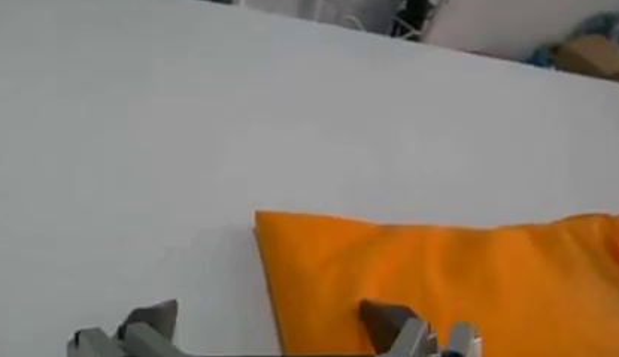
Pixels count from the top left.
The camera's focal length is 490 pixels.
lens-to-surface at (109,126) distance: 13 inches
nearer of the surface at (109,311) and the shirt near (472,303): the surface at (109,311)
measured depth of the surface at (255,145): 14 inches
